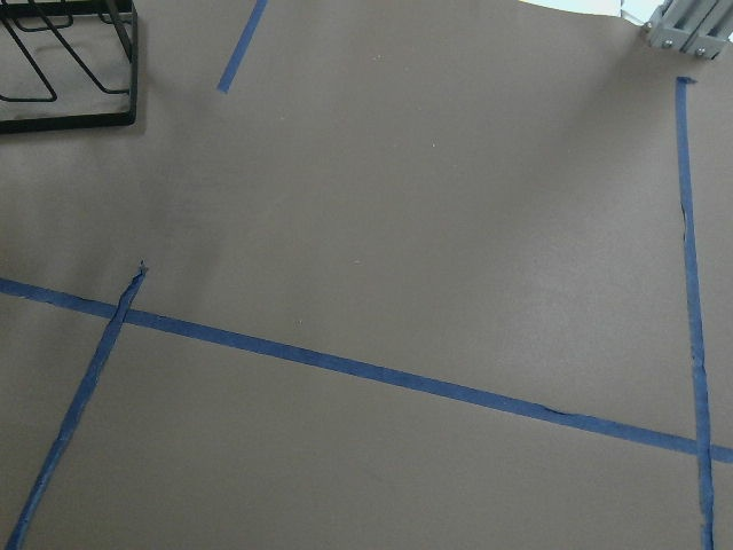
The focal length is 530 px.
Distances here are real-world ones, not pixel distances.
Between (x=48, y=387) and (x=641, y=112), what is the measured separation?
0.516 metres

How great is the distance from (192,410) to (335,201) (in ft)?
0.598

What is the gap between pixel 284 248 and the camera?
389mm

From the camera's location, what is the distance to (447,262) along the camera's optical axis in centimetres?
39.5

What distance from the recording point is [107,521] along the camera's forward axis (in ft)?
1.001

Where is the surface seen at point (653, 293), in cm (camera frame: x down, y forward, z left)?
(1.2, 39.8, -21.4)

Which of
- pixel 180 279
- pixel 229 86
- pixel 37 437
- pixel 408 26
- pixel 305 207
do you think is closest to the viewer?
pixel 37 437

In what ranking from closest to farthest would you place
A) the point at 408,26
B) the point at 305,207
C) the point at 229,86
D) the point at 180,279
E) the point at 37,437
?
the point at 37,437 < the point at 180,279 < the point at 305,207 < the point at 229,86 < the point at 408,26

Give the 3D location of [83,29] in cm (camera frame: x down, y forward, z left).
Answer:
(-21.8, 46.4, 24.9)

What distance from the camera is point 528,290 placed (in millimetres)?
390

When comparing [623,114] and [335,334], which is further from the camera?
[623,114]

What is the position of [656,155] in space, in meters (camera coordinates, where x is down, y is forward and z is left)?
(-0.105, 0.455, -0.248)

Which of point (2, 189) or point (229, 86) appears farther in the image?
point (229, 86)

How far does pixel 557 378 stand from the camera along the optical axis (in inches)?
14.31

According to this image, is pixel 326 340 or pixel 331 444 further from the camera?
pixel 326 340

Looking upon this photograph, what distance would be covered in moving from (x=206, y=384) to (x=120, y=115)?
0.228m

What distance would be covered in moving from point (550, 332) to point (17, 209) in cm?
39.4

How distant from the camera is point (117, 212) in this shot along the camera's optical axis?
1.281ft

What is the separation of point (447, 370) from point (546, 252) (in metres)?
0.125

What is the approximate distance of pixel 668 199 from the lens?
17.17 inches

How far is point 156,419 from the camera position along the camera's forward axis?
331mm

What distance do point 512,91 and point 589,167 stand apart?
9.8 cm

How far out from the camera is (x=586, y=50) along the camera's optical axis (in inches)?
19.82
